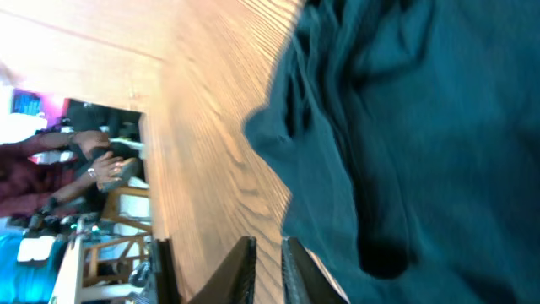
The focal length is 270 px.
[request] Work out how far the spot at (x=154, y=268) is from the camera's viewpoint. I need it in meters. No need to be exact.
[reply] I'd estimate 0.37 meters.
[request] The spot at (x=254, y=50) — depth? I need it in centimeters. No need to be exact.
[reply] 31 centimeters from the camera.
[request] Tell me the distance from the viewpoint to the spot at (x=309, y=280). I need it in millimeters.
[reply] 62 millimeters or so.
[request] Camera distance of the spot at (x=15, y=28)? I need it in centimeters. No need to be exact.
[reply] The camera is 51 centimeters from the spot at (x=15, y=28).
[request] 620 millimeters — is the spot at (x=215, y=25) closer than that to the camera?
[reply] Yes.
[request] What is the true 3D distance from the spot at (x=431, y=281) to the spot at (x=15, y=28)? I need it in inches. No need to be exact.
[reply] 29 inches
